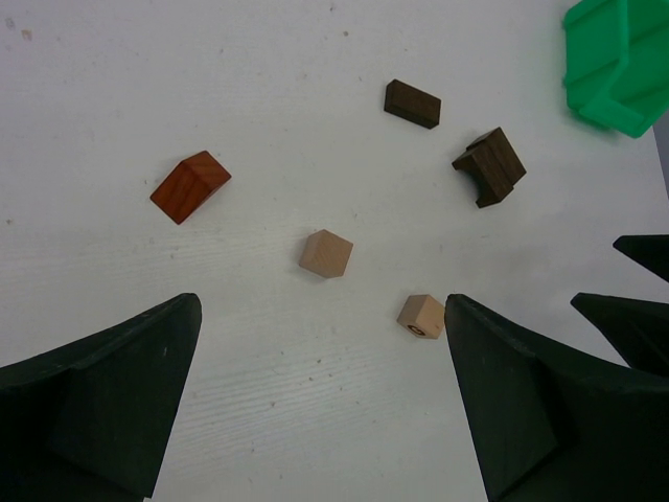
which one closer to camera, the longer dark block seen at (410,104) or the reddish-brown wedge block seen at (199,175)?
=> the reddish-brown wedge block
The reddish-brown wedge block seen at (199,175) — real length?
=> 2.3 in
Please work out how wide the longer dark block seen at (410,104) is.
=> 1.4 in
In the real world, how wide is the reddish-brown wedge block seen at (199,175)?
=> 1.2 in
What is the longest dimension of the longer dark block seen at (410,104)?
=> 2.4 in
